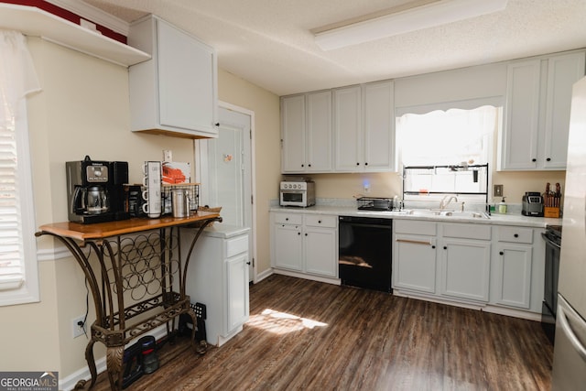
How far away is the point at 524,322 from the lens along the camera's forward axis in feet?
8.84

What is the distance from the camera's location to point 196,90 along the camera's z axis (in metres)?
2.44

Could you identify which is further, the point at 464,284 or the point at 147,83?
the point at 464,284

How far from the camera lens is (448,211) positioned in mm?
3342

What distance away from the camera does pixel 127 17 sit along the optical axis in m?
2.13

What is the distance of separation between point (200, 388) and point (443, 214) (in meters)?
2.81

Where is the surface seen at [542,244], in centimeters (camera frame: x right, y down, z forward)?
(226, 45, 262)

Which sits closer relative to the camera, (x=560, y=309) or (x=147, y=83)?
(x=560, y=309)

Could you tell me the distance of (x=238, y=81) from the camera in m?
3.39

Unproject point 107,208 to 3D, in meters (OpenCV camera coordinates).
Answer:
(-1.24, 0.09, 1.93)

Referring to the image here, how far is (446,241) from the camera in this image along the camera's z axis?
3006mm

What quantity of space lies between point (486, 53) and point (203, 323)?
3.58 m

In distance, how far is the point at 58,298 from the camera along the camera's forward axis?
1867 mm

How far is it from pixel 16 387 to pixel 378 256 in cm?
316

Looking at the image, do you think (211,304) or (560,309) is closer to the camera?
(560,309)

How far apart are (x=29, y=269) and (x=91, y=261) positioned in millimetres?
318

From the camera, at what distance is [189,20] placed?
2193 mm

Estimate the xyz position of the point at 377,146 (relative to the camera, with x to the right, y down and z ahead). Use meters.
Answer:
(1.07, -0.62, 3.64)

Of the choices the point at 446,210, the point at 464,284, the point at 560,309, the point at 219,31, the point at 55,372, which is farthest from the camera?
the point at 446,210

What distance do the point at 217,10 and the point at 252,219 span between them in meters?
2.28

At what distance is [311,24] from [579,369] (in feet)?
8.51

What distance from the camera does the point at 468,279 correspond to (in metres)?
2.94

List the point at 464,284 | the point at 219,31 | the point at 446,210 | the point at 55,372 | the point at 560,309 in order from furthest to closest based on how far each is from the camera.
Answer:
the point at 446,210 → the point at 464,284 → the point at 219,31 → the point at 55,372 → the point at 560,309
